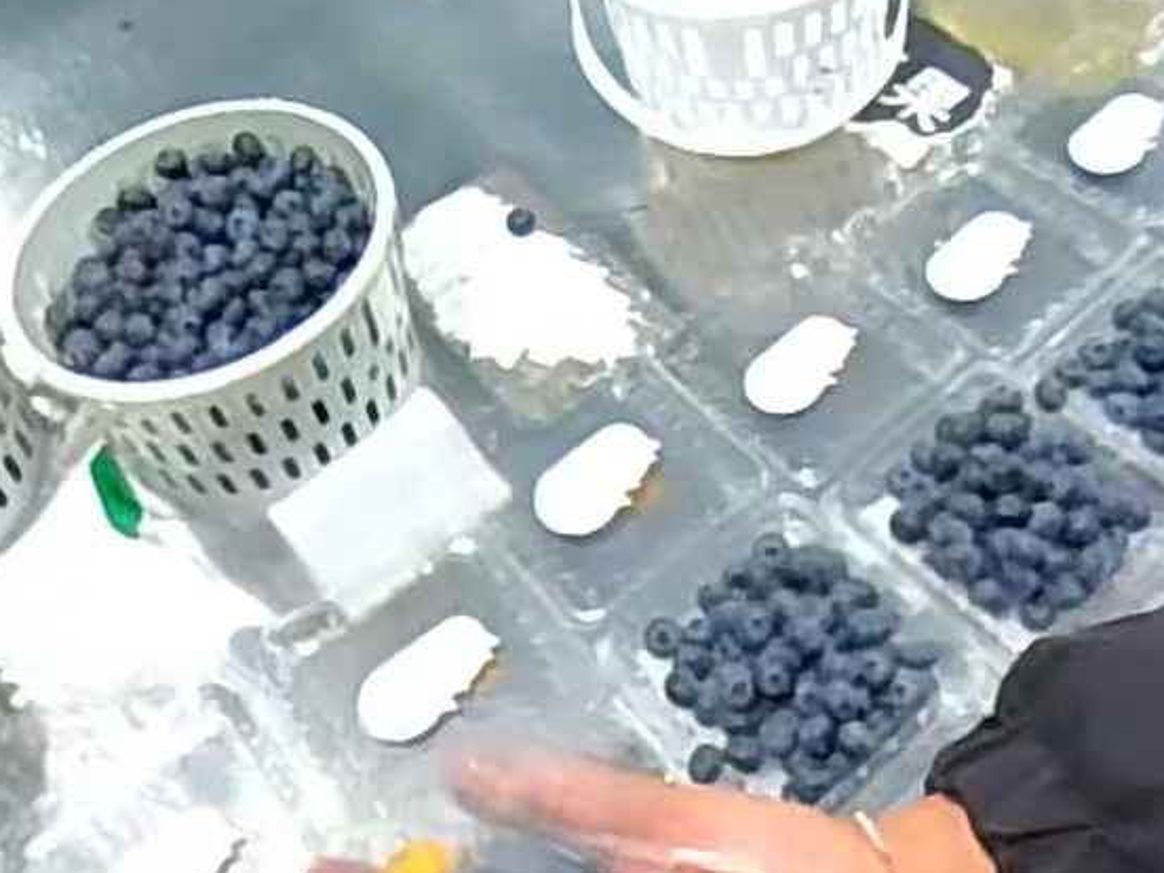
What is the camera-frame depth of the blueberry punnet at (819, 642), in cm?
61.5
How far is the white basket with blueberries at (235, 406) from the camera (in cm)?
72.7
